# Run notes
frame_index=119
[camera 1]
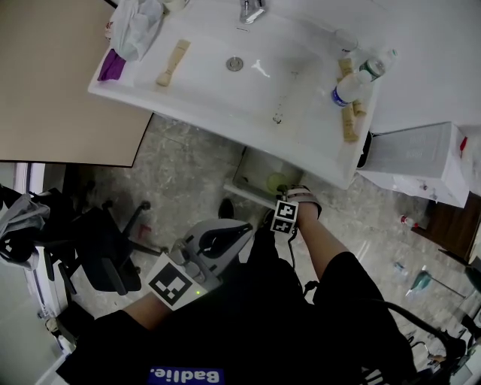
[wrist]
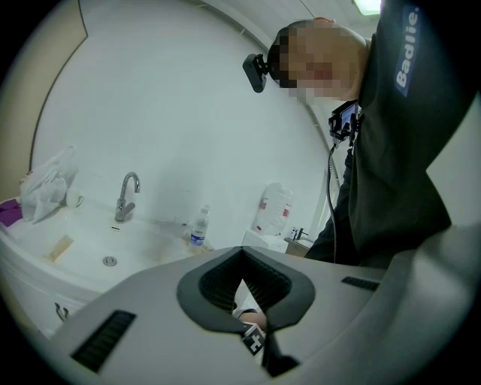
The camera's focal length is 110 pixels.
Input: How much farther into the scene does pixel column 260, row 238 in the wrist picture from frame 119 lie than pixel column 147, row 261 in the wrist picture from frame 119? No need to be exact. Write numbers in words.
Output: Fifty-three centimetres
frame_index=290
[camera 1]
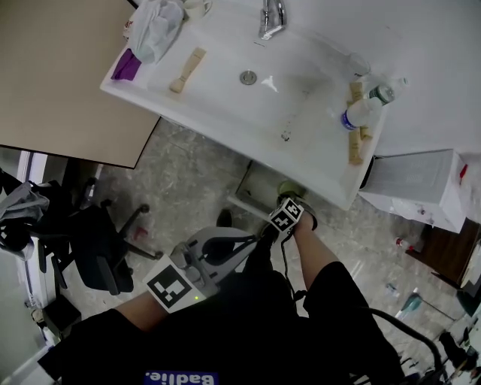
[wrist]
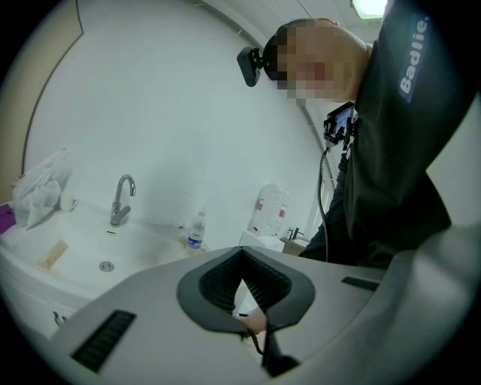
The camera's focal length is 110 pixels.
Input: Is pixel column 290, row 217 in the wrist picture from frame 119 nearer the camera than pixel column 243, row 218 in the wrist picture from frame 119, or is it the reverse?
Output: Pixel column 243, row 218 in the wrist picture from frame 119
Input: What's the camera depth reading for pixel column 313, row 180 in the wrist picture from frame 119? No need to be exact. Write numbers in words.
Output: One hundred seventy-seven centimetres
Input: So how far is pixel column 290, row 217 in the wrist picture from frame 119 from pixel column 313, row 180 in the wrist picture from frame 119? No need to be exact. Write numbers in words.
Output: Eighty-three centimetres
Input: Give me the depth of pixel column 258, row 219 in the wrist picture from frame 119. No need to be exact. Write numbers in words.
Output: One hundred ten centimetres
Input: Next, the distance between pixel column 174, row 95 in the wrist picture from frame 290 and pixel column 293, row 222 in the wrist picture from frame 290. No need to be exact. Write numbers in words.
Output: Two hundred four centimetres
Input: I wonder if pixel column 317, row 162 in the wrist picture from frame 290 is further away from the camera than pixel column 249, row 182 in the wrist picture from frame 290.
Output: Yes
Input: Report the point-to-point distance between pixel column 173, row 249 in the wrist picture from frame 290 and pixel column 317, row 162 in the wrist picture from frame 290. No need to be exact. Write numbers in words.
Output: Two hundred sixty-three centimetres
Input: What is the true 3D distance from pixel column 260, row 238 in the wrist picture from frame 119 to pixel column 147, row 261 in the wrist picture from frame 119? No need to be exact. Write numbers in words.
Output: Eighty-three centimetres
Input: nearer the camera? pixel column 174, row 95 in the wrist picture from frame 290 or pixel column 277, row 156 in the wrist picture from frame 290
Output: Pixel column 174, row 95 in the wrist picture from frame 290
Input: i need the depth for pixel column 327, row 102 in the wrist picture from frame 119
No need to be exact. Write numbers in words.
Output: One hundred twenty-six centimetres
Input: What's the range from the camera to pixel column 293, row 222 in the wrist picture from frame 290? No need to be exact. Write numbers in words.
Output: One hundred seventy-one centimetres
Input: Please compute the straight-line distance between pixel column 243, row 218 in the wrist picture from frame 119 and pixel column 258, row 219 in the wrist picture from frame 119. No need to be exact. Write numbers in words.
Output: Eighteen centimetres
